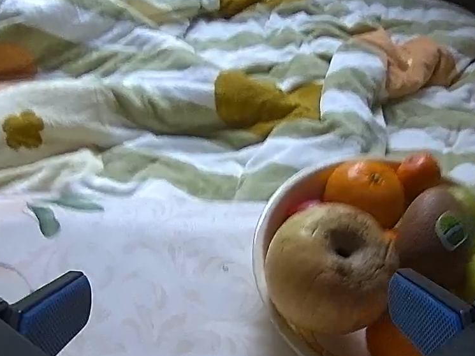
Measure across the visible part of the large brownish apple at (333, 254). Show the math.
Real size ≈ 6.9 cm
Opposite edges: (313, 331), (346, 205)
Size in pixels = √((346 - 313)² + (331 - 205)²) = 130 px
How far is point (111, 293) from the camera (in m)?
0.297
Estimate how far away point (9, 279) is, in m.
0.296
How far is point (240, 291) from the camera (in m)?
0.306
